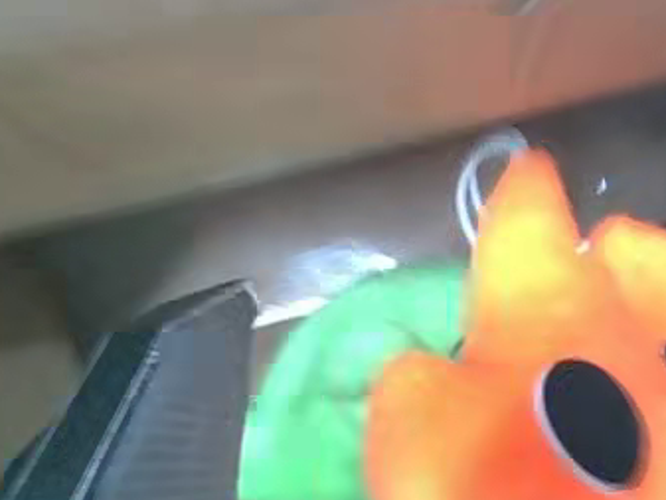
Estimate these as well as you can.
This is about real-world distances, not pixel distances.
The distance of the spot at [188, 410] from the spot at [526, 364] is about 0.08 m.
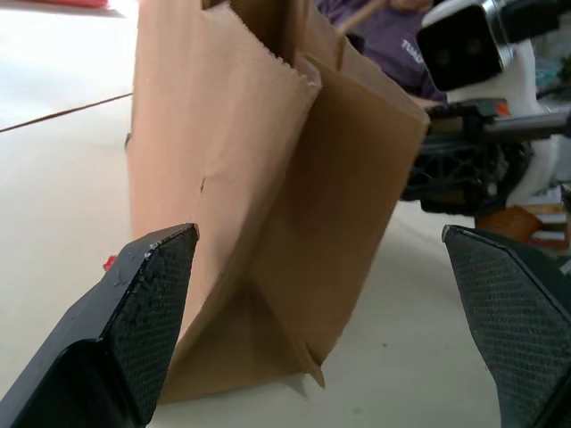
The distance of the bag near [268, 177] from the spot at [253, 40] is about 0.03 m.
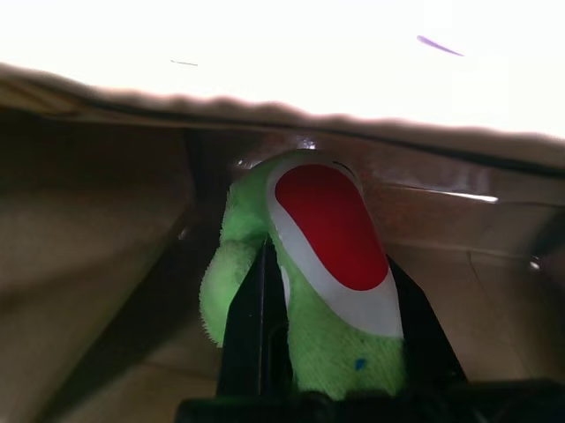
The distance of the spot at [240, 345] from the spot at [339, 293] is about 0.02 m.
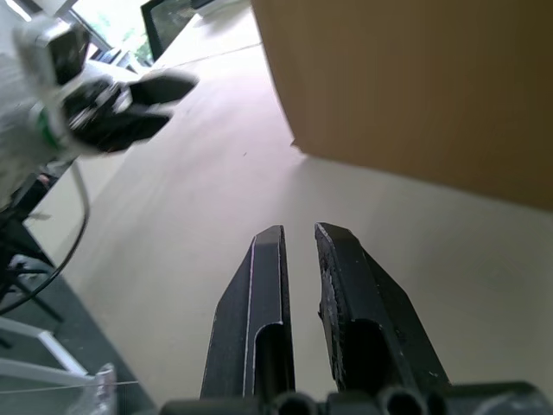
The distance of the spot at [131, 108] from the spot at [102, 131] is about 0.03 m.
